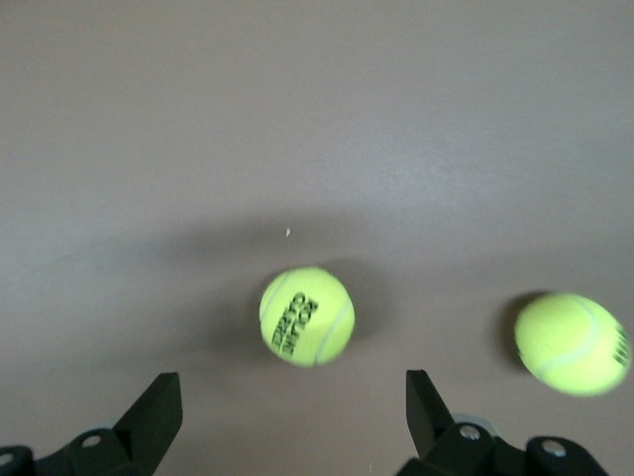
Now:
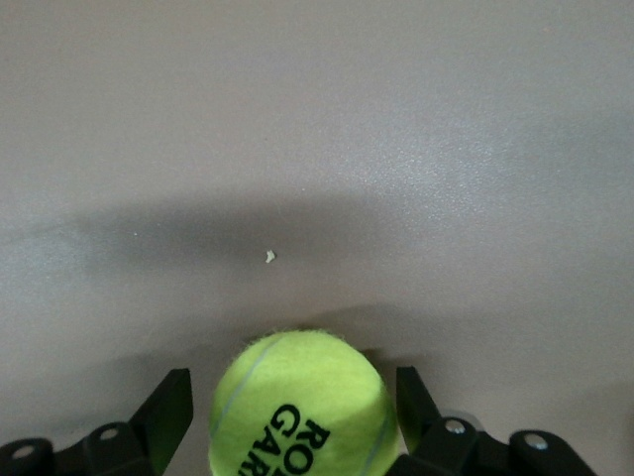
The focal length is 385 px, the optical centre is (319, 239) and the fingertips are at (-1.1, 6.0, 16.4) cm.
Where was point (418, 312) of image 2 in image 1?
[374, 264]
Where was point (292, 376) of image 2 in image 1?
[302, 285]
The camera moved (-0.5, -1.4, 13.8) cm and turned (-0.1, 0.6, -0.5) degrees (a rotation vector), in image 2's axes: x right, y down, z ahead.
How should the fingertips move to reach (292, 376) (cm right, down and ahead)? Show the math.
Same point in image 1: (302, 285)
Lens distortion: small
Corrected for the turn = (302, 285) rotated by (0.1, -0.6, 0.5) degrees = (298, 284)
Parallax in y = 284 - 376 = -92 px
Pixels from centre = 284 - 239 = 45 px
Depth = (focal length * move down - pixels from centre * move ahead) / parallax = (385 * (-1.4) - 45 * 13.8) / (-92) = (-539 - 621) / (-92) = -1160 / (-92) = 12.6 cm
Right of the camera = (x - centre x) * depth / focal length = (292 - 319) * 12.6 / 385 = -0.9 cm
Down from the camera = (y - centre y) * depth / focal length = (376 - 239) * 12.6 / 385 = 4.5 cm
From the fingertips = (right, down, depth) - fingertips = (-0.9, 4.5, 12.6) - (-1.1, 6.0, 16.4) = (0.2, -1.5, -3.8) cm
If I closed now, would that point be between the fingertips? no
